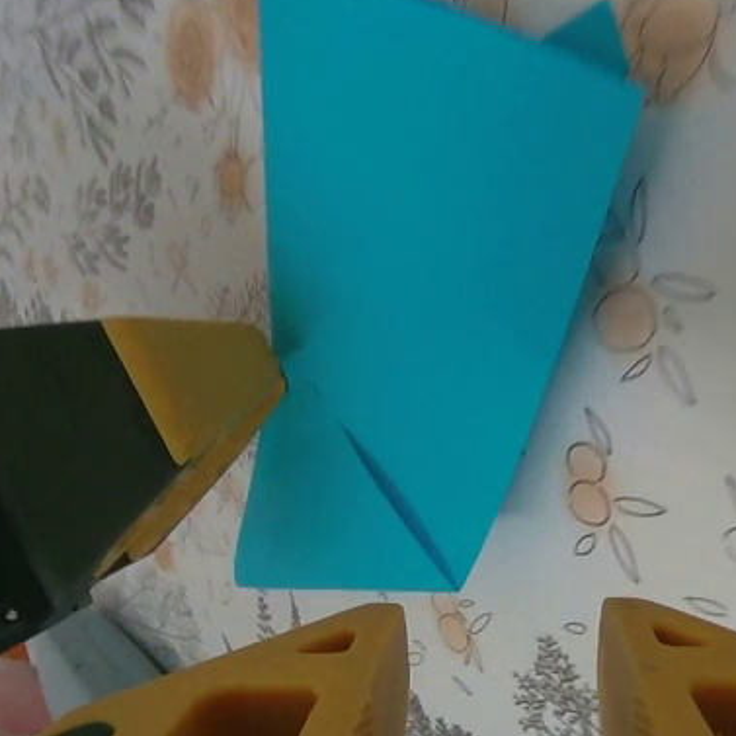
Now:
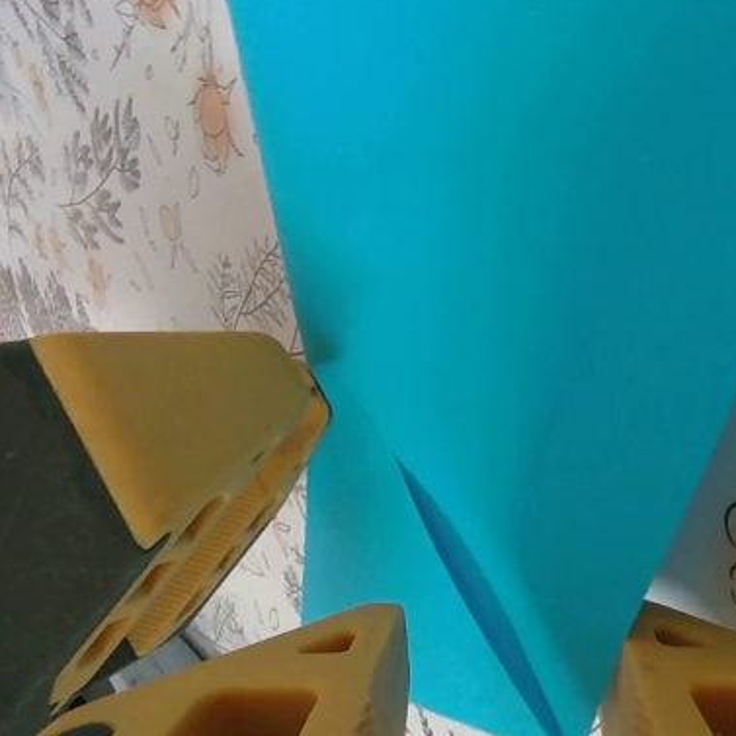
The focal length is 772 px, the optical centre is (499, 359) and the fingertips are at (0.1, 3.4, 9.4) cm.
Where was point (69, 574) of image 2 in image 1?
[124, 481]
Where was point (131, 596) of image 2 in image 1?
[155, 503]
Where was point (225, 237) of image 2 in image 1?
[227, 271]
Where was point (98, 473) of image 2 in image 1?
[147, 412]
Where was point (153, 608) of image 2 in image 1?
[155, 519]
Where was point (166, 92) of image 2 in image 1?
[192, 158]
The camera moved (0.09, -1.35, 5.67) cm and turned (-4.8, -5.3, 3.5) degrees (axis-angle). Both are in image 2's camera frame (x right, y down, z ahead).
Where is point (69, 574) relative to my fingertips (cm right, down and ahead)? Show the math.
Match in image 1: (124, 481)
Lens distortion: small
With the camera's turn undone = (124, 481) rotated by (4.8, 5.3, -3.5) degrees = (218, 431)
Disparity in x = 218 - 69 = 149 px
Pixels from centre = 218 - 499 = -281 px
Depth = (focal length * move right - pixels from centre * move ahead) / disparity = (772 * 0.09 - (-281) * 5.67) / 149 = (69.48 - (-1593.27)) / 149 = 1662.75 / 149 = 11.2 cm
Right of the camera = (x - centre x) * depth / focal length = (69 - 499) * 11.2 / 772 = -6.2 cm
Down from the camera = (y - centre y) * depth / focal length = (574 - 359) * 11.2 / 772 = 3.1 cm
From the fingertips = (right, down, depth) - fingertips = (-6.2, 3.1, 11.2) - (0.1, 3.4, 9.4) = (-6.3, -0.3, 1.8) cm
Would closing now pinch that exact spot? no
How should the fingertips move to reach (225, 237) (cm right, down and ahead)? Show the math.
Match in image 1: (227, 271)
Lens distortion: small
With the camera's turn undone = (227, 271) rotated by (4.8, 5.3, -3.5) degrees = (296, 223)
Disparity in x = 296 - 225 = 71 px
Pixels from centre = 296 - 499 = -203 px
Depth = (focal length * move right - pixels from centre * move ahead) / disparity = (772 * 0.09 - (-203) * 5.67) / 71 = (69.48 - (-1151.01)) / 71 = 1220.49 / 71 = 17.2 cm
Right of the camera = (x - centre x) * depth / focal length = (225 - 499) * 17.2 / 772 = -6.1 cm
Down from the camera = (y - centre y) * depth / focal length = (237 - 359) * 17.2 / 772 = -2.7 cm
From the fingertips = (right, down, depth) - fingertips = (-6.1, -2.7, 17.2) - (0.1, 3.4, 9.4) = (-6.2, -6.1, 7.8) cm
Would closing now pinch that exact spot? no
